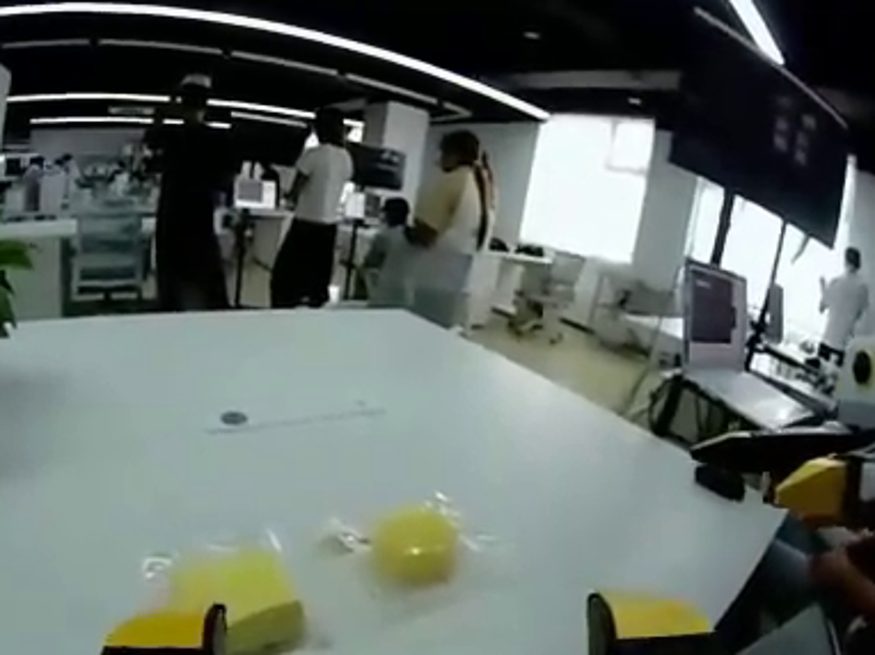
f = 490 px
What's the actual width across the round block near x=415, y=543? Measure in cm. 8.6 centimeters
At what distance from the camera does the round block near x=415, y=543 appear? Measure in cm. 43.2 centimeters
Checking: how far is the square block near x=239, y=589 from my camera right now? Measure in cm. 33.1 centimeters
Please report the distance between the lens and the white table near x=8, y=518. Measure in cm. 36.4 centimeters
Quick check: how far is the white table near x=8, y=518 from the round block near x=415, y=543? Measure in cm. 43.0 centimeters
